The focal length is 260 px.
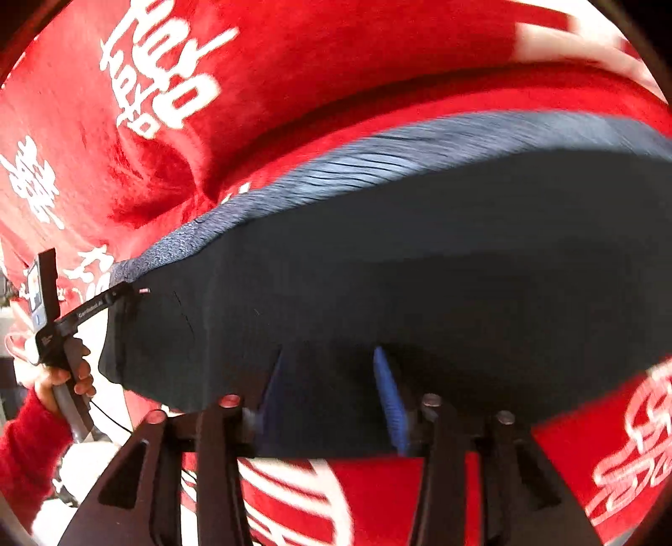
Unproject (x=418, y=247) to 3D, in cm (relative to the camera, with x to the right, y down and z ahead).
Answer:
(4.5, -2.0, 12.7)

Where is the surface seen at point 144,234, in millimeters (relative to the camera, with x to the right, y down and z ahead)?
(-278, -79, 310)

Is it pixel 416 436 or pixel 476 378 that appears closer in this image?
pixel 416 436

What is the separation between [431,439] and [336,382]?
7.1 centimetres

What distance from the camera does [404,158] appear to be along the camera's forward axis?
0.133m

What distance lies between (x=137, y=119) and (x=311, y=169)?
19.1 cm

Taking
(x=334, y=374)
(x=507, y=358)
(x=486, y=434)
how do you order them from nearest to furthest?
(x=486, y=434) < (x=507, y=358) < (x=334, y=374)

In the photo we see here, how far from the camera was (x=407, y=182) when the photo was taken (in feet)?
0.441

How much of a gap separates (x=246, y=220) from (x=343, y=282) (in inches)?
3.94

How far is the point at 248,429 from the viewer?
0.227 feet

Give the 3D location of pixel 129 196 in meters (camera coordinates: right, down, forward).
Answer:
(-0.284, -0.128, 0.270)

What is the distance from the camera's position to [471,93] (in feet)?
0.418

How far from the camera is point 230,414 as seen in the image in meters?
0.071

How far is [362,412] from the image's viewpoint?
11.9cm

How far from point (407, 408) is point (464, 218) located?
96mm

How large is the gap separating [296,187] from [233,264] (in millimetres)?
72

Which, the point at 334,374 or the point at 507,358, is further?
the point at 334,374

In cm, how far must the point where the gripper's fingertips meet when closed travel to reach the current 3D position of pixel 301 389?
2.7

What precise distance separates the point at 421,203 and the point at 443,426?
11.0cm

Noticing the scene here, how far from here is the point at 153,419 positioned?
64 mm

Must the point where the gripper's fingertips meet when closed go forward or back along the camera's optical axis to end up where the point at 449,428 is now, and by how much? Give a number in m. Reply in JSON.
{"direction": "back", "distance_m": 0.066}

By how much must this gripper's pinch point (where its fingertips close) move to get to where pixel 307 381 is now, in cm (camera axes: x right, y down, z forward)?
(-1.4, 1.5, 0.6)

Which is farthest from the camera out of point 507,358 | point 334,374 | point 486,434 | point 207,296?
point 207,296

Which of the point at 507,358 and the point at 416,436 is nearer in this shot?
the point at 416,436

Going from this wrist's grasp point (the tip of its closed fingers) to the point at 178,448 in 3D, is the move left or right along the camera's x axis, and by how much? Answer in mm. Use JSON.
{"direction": "left", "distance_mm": 52}

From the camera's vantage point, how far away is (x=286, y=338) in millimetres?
149

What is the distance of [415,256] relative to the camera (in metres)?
0.127
